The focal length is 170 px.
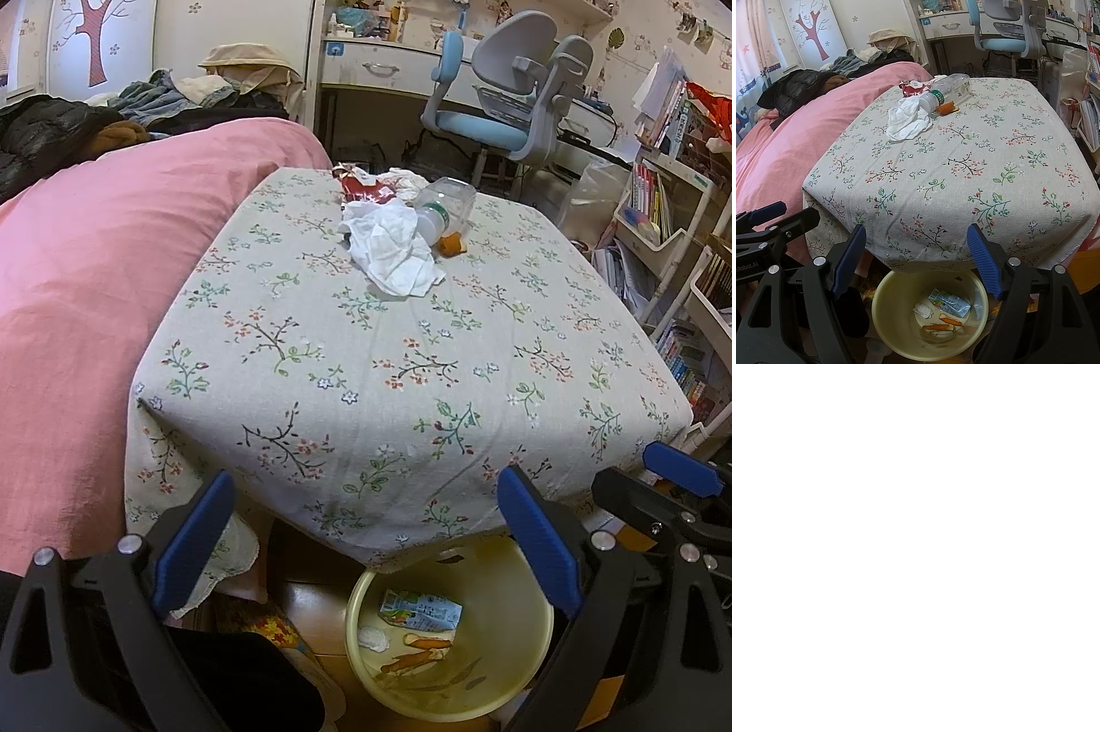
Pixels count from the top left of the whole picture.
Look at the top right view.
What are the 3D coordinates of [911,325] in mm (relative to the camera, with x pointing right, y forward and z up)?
(-16, 380, -424)

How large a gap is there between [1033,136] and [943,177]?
0.17 metres

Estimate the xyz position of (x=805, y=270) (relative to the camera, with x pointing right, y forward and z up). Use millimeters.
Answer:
(-54, 62, -43)

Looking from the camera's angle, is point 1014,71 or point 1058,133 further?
point 1014,71

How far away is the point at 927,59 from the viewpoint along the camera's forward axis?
3.386 feet

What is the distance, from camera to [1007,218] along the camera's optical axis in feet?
0.53

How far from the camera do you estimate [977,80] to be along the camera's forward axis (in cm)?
46.1

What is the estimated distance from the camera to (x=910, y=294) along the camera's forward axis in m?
0.40

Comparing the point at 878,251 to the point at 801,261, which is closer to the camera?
the point at 878,251

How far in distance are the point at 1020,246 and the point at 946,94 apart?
0.32 m

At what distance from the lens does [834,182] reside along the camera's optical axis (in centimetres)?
26.3

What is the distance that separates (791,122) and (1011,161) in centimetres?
77.9

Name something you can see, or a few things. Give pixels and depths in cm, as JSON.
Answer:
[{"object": "round yellow plastic bin", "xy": [895, 322], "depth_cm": 31.8}]

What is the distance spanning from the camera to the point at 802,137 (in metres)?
0.38

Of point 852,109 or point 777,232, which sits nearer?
point 777,232

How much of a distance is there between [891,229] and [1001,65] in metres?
1.72

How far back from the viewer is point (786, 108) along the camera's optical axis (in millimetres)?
729

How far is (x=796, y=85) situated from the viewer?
0.77 m
